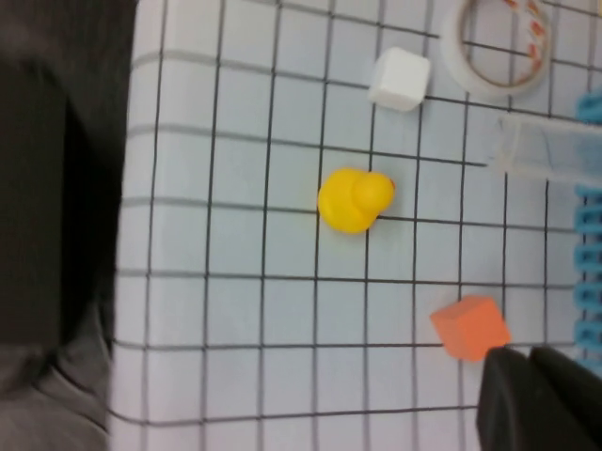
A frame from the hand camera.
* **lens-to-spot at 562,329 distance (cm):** 55.3
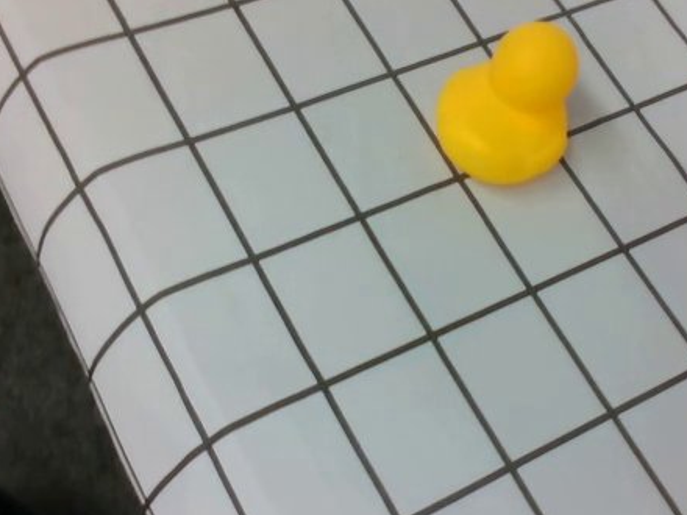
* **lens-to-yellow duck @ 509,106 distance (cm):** 38.3
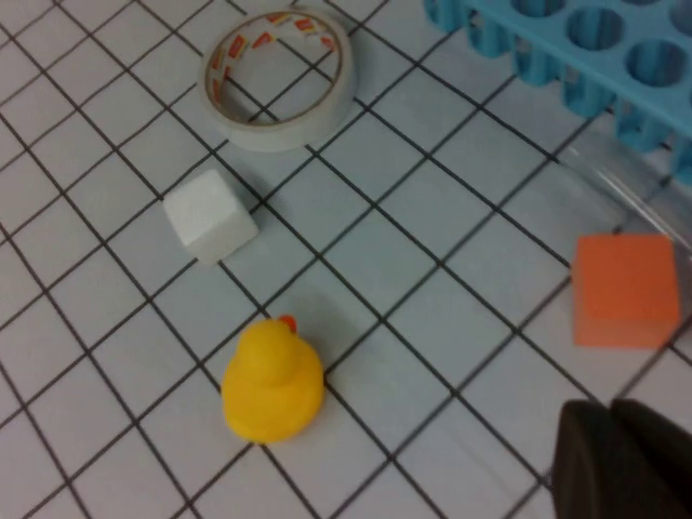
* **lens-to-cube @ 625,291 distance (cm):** 32.0
